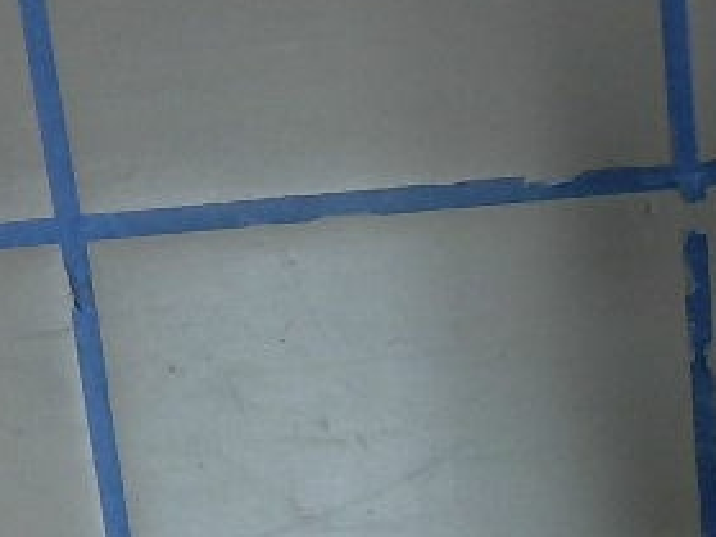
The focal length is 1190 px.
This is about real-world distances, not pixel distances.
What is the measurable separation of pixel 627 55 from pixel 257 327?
7.00 inches

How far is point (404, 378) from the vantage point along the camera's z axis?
473 millimetres

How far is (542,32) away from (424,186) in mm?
73

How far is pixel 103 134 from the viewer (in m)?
0.475

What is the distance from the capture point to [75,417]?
1.602 ft

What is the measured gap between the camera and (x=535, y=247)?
1.518 feet

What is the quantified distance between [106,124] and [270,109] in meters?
0.063

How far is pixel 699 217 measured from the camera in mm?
455

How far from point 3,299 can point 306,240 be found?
0.401 feet

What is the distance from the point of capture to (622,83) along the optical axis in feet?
1.486

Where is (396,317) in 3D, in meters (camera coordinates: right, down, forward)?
(0.015, 0.019, 0.471)

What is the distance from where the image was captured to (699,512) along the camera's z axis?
0.467 m

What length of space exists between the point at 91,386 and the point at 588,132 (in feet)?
0.726

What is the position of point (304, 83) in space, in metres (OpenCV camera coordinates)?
(-0.020, -0.070, 0.465)

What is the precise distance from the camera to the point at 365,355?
47.4 centimetres

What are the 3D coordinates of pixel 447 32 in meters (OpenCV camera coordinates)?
(0.034, -0.089, 0.458)

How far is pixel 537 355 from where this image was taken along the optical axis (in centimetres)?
46.7

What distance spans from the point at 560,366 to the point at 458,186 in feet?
0.268
